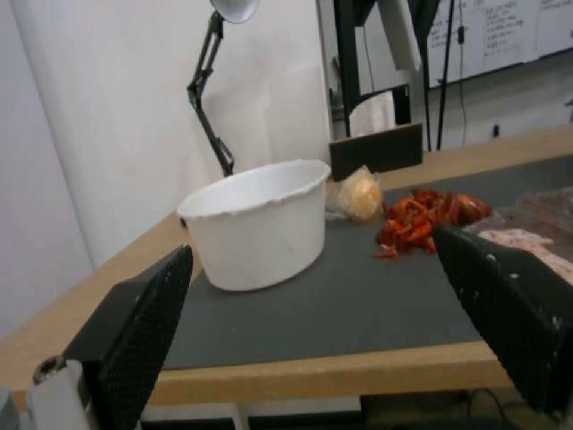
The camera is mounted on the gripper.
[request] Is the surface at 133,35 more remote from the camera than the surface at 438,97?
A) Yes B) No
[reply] B
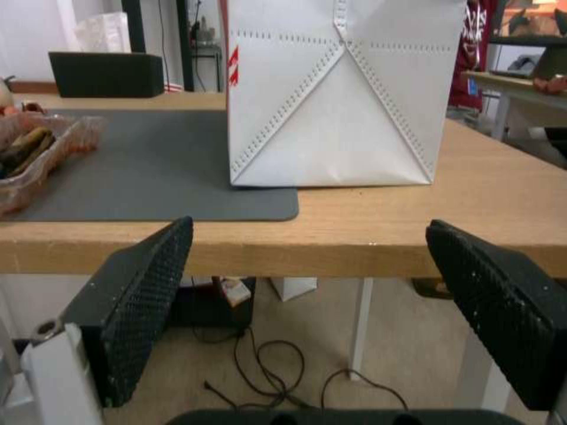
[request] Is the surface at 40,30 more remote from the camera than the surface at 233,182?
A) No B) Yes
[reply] B
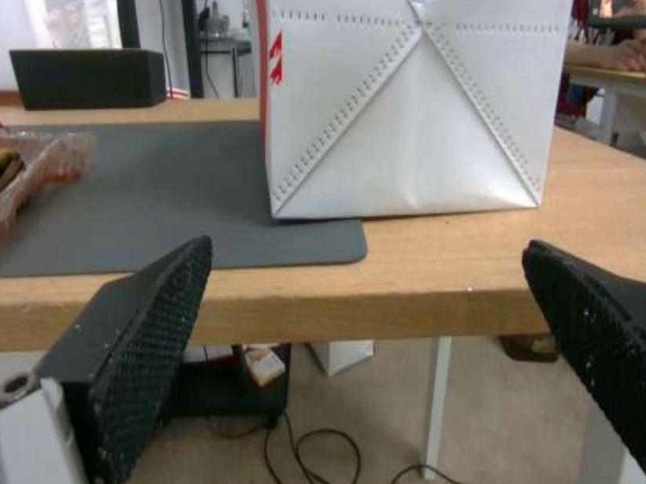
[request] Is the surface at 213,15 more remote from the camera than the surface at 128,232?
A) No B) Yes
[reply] B
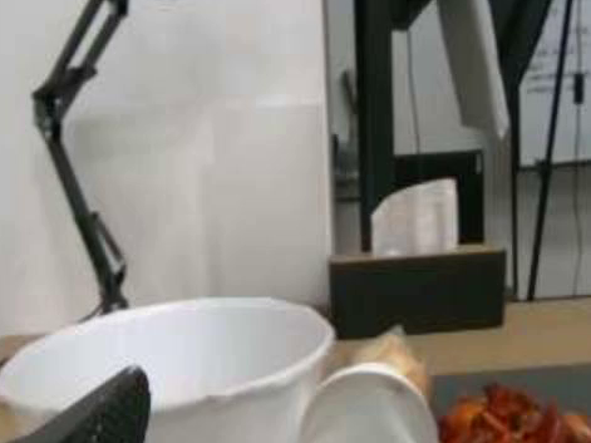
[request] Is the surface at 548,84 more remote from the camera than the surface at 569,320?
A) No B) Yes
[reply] B
